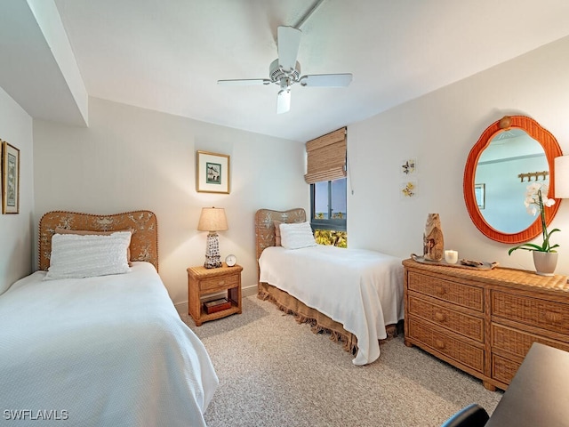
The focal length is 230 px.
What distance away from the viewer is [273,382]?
162 cm

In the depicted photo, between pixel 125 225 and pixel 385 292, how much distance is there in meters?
2.71

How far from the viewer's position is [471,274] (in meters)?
1.62

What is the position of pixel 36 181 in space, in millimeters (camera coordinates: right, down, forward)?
(-2353, -300, 2148)

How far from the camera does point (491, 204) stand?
1.92 metres

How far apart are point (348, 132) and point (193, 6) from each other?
2390 mm

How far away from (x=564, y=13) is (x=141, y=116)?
3.56 meters

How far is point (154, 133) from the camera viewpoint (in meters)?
2.65

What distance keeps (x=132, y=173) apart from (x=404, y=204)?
122 inches

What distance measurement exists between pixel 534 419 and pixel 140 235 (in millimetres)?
2913

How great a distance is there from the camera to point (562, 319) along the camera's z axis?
128 cm

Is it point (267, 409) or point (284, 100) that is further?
point (284, 100)

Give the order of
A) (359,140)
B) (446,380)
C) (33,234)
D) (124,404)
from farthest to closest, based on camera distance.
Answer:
(359,140), (33,234), (446,380), (124,404)

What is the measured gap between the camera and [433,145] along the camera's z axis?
231cm

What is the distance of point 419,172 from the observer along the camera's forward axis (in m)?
2.43

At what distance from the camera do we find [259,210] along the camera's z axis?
3352 mm

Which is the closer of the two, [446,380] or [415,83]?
[446,380]

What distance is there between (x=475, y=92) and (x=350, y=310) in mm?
2213

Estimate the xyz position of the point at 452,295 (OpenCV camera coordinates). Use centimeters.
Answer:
(127, 62, 171)

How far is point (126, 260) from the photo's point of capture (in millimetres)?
2070

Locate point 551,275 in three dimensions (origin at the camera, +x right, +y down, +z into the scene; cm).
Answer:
(181, 42, 153)

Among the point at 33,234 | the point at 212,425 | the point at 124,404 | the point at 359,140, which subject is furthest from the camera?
the point at 359,140

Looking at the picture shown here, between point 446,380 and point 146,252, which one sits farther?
point 146,252
